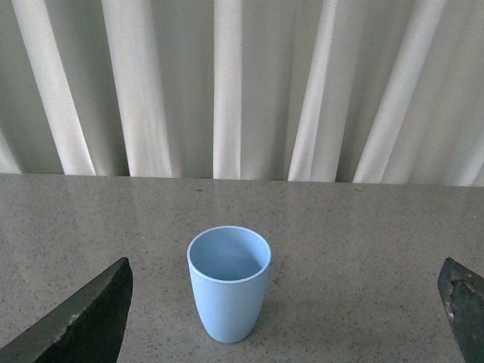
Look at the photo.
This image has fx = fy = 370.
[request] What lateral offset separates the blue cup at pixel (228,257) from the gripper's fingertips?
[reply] About 2.9 cm to the left, I think.
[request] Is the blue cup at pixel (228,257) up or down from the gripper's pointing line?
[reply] It's down in the gripper's frame.
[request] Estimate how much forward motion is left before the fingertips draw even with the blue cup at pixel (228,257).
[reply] 22.7 cm or so.
